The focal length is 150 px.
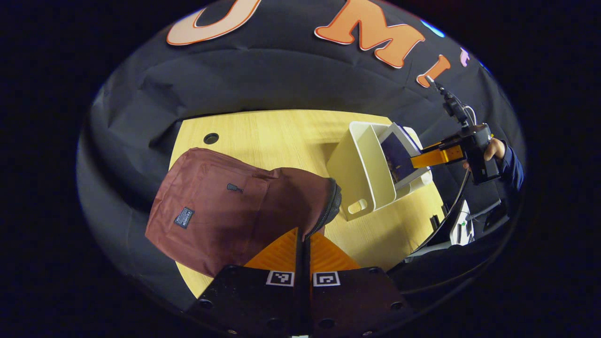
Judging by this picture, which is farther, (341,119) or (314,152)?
(341,119)

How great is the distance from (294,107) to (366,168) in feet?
1.346

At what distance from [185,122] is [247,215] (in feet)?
1.702

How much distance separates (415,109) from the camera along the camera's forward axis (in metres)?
0.680

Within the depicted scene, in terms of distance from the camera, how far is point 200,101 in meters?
0.387

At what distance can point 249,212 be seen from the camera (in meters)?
0.312

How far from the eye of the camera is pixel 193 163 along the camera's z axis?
0.294m

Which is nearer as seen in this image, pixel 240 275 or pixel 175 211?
pixel 240 275

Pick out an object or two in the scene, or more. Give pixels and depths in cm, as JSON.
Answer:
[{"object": "bookshelf", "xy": [364, 173], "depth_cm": 32.6}, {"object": "maroon schoolbag", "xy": [235, 206], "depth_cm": 30.9}]

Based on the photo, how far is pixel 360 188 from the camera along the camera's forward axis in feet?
1.127

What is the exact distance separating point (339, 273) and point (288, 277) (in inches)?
1.12

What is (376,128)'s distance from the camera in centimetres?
40.5

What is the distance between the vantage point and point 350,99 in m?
0.584

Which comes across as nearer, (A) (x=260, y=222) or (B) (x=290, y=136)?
(A) (x=260, y=222)

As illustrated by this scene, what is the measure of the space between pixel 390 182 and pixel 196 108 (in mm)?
696

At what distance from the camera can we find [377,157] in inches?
14.97

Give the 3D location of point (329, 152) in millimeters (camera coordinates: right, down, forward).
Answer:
(112, -88, 544)

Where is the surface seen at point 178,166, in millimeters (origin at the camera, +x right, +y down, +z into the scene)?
(-292, -19, 278)
